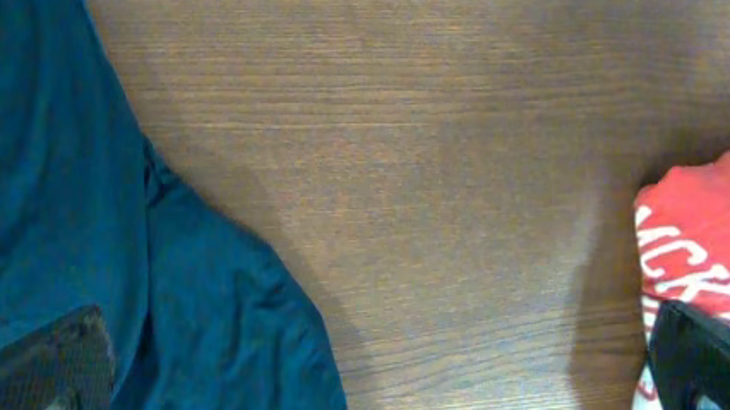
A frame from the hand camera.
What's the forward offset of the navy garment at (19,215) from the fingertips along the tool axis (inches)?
The navy garment at (19,215) is 7.2in ahead.
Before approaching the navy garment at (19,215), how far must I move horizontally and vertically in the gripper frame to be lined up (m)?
Go 0.202m left and 0.102m down.
